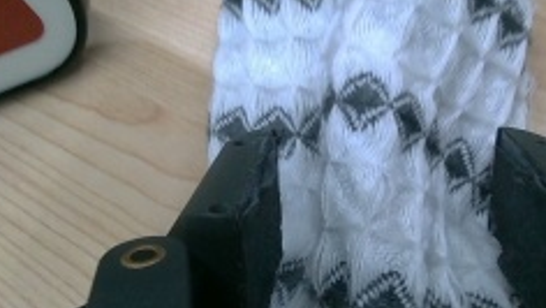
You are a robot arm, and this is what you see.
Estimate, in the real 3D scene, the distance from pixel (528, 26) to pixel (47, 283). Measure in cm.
I'd say 13.6cm.
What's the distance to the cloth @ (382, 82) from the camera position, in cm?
Roughly 9.0cm.
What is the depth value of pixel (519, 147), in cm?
It's roughly 8.0cm from the lens.
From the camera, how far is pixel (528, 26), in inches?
I'd estimate 3.5in.
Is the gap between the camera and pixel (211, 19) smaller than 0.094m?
No.
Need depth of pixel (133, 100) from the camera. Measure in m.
I'd say 0.156m.
